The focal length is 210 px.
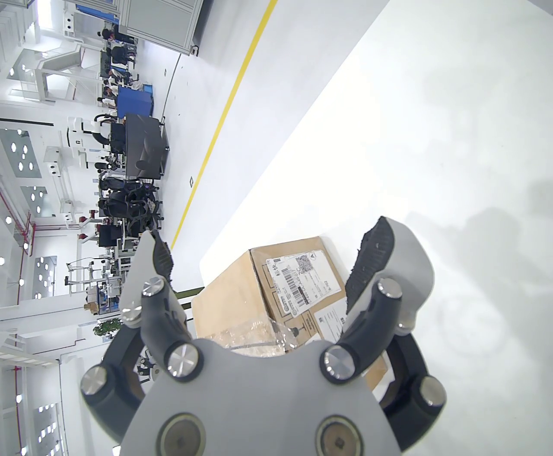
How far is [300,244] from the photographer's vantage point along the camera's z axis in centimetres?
32.8

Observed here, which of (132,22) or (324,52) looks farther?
(132,22)

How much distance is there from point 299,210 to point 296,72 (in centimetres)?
123.4

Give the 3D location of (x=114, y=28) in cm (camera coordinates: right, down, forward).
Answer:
(-319.8, -397.9, 390.6)

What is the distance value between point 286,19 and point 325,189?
155.8cm

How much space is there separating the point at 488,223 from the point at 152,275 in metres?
0.319

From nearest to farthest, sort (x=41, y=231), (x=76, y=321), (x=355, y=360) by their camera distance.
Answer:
(x=355, y=360) → (x=76, y=321) → (x=41, y=231)

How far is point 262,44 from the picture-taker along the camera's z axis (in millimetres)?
1504

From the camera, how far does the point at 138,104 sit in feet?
12.562

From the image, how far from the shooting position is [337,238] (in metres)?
0.362

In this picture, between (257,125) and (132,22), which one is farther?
(132,22)

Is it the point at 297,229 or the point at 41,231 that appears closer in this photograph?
the point at 297,229

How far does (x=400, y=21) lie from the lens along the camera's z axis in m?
0.243

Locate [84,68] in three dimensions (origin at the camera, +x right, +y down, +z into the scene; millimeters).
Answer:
(-3861, -3150, 3966)

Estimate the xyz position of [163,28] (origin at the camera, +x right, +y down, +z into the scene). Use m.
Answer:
(-1.150, -2.110, 2.133)

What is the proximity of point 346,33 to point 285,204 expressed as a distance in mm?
1095

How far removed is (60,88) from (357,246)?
6.740 metres

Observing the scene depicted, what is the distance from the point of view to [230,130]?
78.12 inches

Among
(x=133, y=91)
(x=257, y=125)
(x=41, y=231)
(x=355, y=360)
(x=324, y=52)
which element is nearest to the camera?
(x=355, y=360)

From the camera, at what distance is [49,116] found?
4.184 m

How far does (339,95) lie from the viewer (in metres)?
0.329

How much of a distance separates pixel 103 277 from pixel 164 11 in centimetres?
528.5

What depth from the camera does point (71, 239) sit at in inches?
205.15
